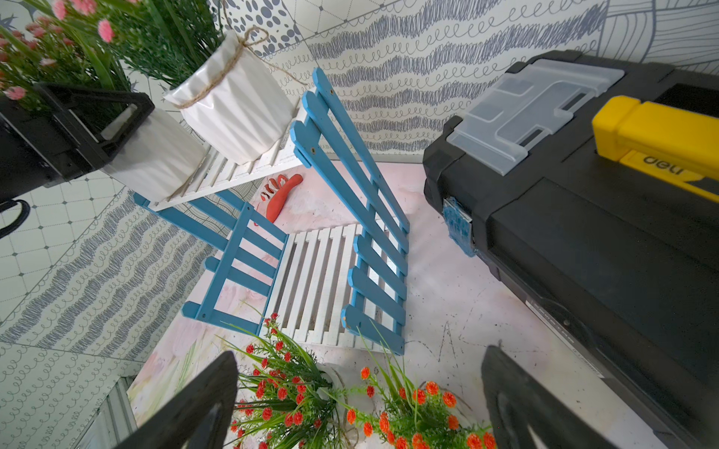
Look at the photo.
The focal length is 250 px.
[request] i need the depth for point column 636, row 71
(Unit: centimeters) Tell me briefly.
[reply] Approximately 21 cm.
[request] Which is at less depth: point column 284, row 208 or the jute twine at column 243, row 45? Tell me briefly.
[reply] That would be the jute twine at column 243, row 45.
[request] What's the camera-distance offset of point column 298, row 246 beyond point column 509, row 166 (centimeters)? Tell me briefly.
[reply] I'd say 33 cm.
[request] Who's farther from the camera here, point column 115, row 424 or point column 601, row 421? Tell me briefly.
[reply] Point column 115, row 424.
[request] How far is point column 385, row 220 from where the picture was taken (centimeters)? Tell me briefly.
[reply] Close to 37 cm.
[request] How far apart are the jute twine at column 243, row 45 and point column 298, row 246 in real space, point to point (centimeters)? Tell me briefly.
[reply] The distance is about 39 cm.
